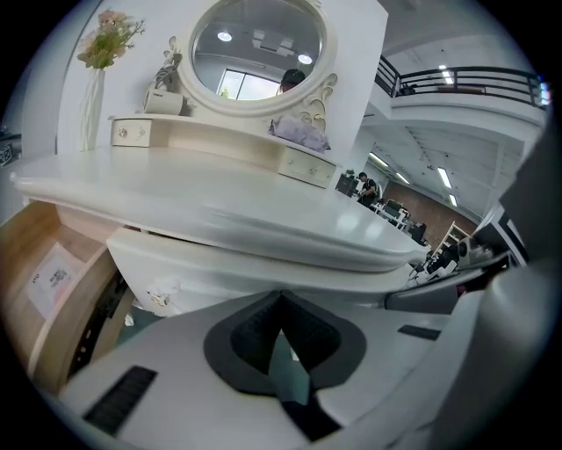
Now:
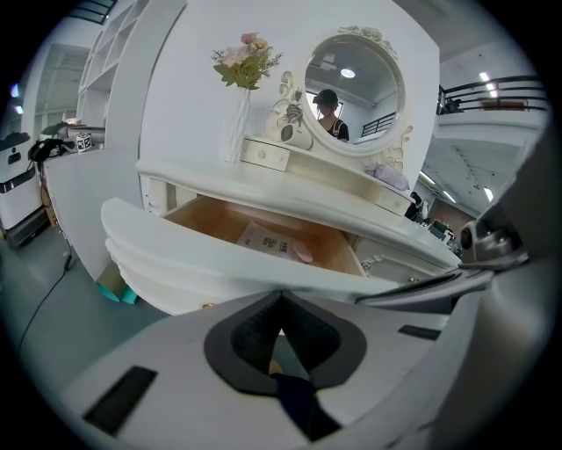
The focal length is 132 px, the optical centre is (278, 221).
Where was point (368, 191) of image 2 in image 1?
[272, 158]
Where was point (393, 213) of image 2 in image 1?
[308, 183]
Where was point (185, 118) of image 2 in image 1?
out of view
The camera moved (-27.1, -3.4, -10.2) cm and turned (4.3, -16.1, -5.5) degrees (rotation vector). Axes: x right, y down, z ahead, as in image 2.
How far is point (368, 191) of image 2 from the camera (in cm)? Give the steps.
Same point in image 1: (272, 158)
Lens distortion: too large to triangulate
Depth ≈ 47.7 cm
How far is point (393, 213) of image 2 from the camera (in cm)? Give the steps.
Same point in image 1: (308, 183)
Lens distortion: too large to triangulate
Depth ≈ 43.2 cm
